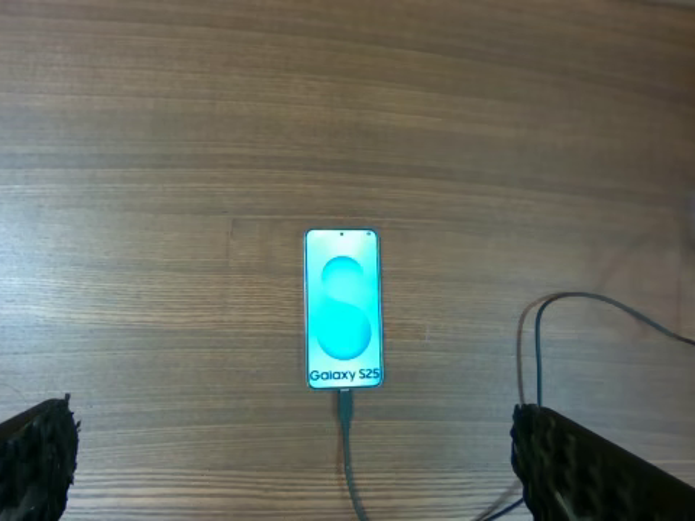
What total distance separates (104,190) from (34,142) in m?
0.07

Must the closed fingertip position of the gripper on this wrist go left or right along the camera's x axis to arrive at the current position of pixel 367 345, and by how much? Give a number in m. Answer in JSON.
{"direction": "right", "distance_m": 0.027}

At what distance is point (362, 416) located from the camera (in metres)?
0.43

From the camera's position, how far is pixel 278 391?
1.367ft

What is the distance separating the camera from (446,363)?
46.0cm

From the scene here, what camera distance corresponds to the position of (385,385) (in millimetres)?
442

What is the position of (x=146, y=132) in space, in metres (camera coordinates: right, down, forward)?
(-0.184, -0.117, 0.414)

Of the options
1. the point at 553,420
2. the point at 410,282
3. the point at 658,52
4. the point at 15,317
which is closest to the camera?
the point at 553,420

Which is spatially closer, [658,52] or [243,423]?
[243,423]

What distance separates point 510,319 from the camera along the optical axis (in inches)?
19.00

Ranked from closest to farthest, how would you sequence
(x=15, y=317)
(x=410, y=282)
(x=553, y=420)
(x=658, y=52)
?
(x=553, y=420)
(x=15, y=317)
(x=410, y=282)
(x=658, y=52)

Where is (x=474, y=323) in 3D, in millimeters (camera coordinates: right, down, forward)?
(123, 62, 472)

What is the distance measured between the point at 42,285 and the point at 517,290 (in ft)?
1.46

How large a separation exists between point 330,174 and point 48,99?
0.869 ft

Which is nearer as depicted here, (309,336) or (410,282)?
(309,336)

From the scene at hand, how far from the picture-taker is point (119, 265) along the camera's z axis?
0.39 m

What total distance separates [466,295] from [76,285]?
362 mm

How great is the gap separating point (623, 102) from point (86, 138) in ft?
1.85

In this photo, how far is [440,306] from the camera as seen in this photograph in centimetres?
46.5

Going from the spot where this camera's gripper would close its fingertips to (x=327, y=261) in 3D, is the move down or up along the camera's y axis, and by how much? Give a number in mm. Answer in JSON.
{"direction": "up", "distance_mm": 33}

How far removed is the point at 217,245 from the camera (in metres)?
0.42

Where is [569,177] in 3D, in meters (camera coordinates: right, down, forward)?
(0.234, -0.088, 0.520)

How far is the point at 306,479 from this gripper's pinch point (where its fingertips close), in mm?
359

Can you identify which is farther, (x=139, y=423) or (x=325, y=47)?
(x=325, y=47)

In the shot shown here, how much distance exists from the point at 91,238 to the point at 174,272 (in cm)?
7.7

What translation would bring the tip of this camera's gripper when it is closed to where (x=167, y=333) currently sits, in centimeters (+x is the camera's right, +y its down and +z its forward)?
(-14.8, 3.0, 30.3)

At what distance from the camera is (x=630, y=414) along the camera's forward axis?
0.50m
